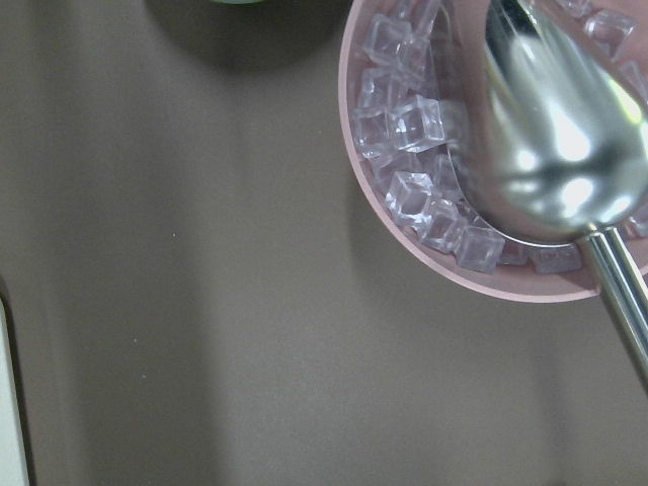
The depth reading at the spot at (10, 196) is 0.303 m.
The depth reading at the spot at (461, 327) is 0.325 m.
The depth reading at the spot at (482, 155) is 0.235 m.
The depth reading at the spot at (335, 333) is 0.320 m.
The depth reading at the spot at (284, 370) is 0.320 m.
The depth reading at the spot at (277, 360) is 0.320 m.
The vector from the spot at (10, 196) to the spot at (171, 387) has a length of 0.163 m.
